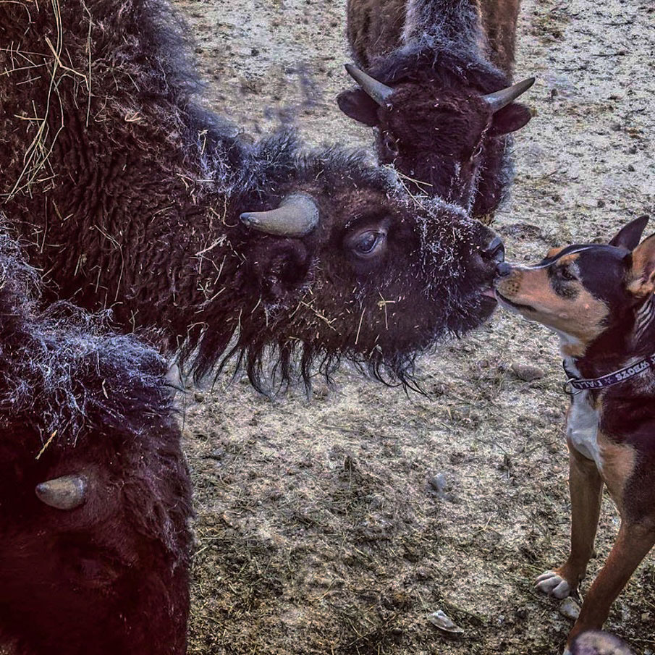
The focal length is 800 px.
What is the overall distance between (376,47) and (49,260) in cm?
385

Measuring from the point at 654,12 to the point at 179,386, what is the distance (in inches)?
305

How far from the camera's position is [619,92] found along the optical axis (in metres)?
7.75

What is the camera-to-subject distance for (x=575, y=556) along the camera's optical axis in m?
3.42

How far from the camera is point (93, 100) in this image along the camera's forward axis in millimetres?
3049

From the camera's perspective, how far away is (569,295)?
2990mm

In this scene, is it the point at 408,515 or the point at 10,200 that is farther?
the point at 408,515

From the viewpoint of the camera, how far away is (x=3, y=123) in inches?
117

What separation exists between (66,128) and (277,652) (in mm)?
2248

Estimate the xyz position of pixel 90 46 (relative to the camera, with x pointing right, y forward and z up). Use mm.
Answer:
(-904, 3037, 1070)

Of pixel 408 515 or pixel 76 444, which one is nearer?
pixel 76 444

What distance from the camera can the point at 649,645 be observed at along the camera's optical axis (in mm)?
3275

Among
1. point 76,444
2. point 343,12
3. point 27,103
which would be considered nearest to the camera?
point 76,444

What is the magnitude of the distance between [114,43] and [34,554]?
1924 millimetres

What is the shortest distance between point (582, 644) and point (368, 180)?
1986 millimetres

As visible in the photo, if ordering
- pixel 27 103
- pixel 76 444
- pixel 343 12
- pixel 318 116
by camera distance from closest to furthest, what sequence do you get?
pixel 76 444
pixel 27 103
pixel 318 116
pixel 343 12

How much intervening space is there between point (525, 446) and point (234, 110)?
14.7 feet

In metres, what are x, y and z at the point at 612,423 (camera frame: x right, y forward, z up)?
(1.05, 2.93, -0.35)

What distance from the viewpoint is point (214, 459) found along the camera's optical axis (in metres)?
4.23

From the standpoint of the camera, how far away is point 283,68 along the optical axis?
8.21 m

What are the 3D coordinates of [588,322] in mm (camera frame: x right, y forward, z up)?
(985, 3006, 19)

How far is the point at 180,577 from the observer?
264 cm
